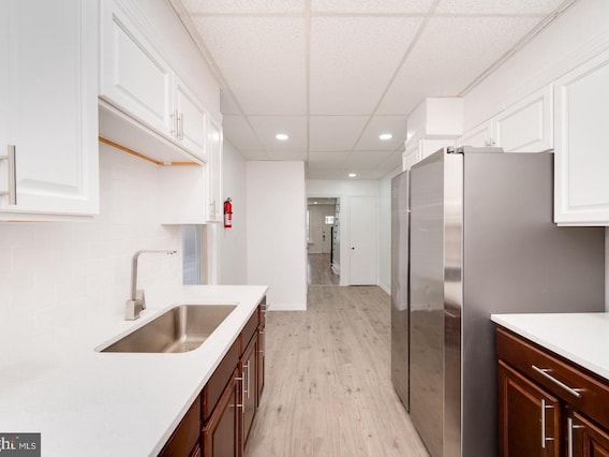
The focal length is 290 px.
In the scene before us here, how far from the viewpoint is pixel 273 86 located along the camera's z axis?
227cm

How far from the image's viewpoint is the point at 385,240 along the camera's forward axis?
6213 mm

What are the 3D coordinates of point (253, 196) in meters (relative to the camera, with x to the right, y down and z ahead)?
(-0.85, -0.53, 4.81)

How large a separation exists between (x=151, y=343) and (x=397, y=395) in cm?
196

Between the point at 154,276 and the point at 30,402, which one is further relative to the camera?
the point at 154,276

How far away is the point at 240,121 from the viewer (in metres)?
3.02

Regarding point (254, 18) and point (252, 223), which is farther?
point (252, 223)

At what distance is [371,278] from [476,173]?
5.32 m

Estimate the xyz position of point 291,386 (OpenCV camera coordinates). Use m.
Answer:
(-0.12, 1.40, 2.52)

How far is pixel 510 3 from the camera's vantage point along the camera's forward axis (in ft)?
4.66

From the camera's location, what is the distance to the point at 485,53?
5.97 ft

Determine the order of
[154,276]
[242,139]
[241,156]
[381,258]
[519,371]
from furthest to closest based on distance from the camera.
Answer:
[381,258], [241,156], [242,139], [154,276], [519,371]

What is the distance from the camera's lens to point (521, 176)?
59.5 inches

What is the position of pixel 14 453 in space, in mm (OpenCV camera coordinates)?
(-624, 484, 627)

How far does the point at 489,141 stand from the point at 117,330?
2552 mm

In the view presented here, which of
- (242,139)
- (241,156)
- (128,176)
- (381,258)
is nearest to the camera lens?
(128,176)

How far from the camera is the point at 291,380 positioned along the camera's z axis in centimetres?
263

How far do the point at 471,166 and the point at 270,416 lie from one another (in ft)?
7.12

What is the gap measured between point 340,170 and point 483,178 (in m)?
4.07

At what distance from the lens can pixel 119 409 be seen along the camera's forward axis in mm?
779

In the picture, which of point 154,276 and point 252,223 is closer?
point 154,276

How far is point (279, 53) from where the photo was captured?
1838 millimetres

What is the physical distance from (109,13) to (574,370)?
2133 mm
